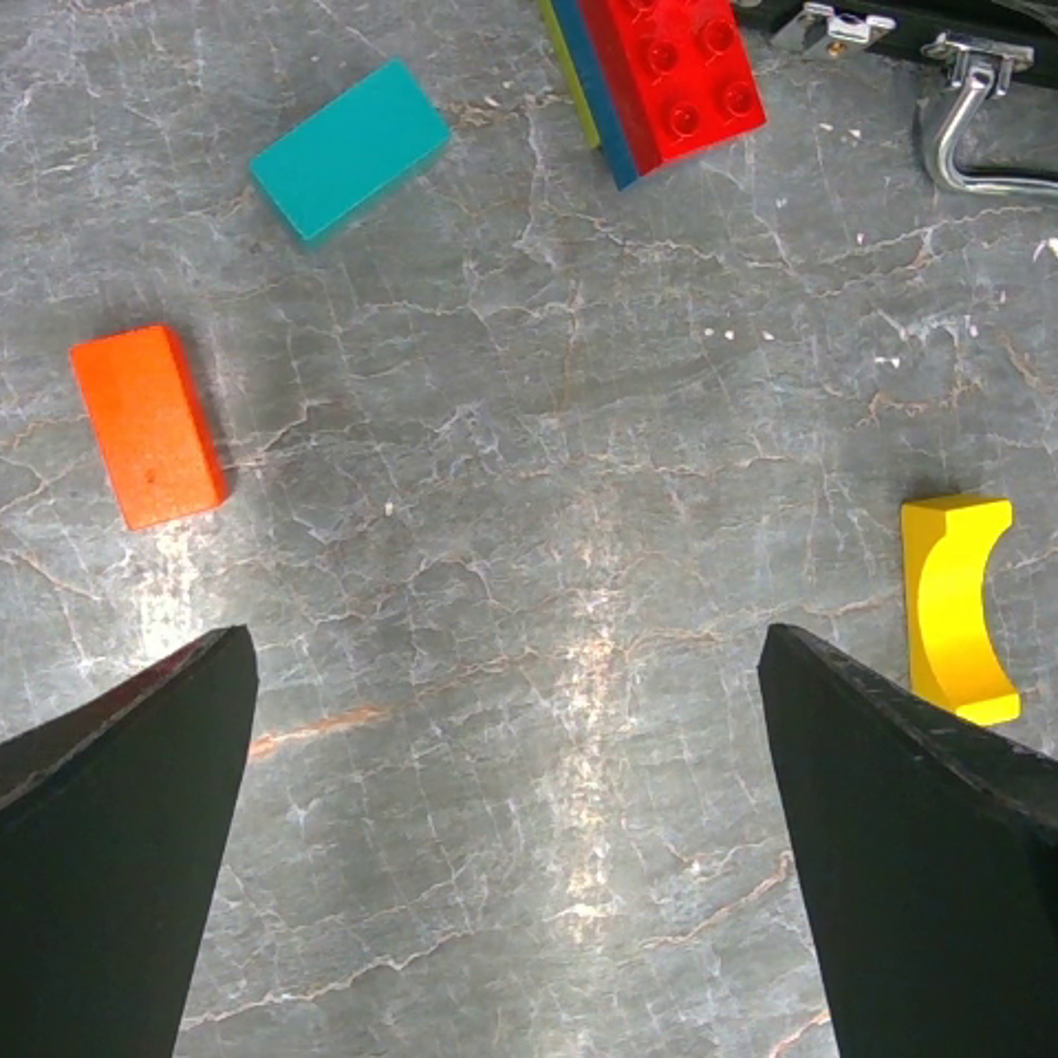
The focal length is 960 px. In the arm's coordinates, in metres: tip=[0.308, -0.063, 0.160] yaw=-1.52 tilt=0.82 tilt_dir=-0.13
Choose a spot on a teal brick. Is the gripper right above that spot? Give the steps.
Teal brick: pixel (378, 133)
Going straight down, the gripper lands at: (418, 553)
Offset right in the picture ≈ -0.012 m
Offset up in the picture ≈ 0.116 m
Picture right, in the arm's axes = (cos(yaw), sin(yaw)) = (cos(-1.52), sin(-1.52)) = (0.051, -0.999)
Picture up, in the arm's axes = (-sin(yaw), cos(yaw)) = (0.999, 0.051)
Move = offset right * picture right + offset up * picture up = -0.012 * (0.051, -0.999) + 0.116 * (0.999, 0.051) = (0.115, 0.018) m
Target = tip + move = (0.308, -0.063) + (0.115, 0.018) = (0.423, -0.045) m
Distance to move = sqrt(0.115^2 + 0.018^2) = 0.116 m
Lined up (within 0.02 m)? 0.116 >= 0.02, so no
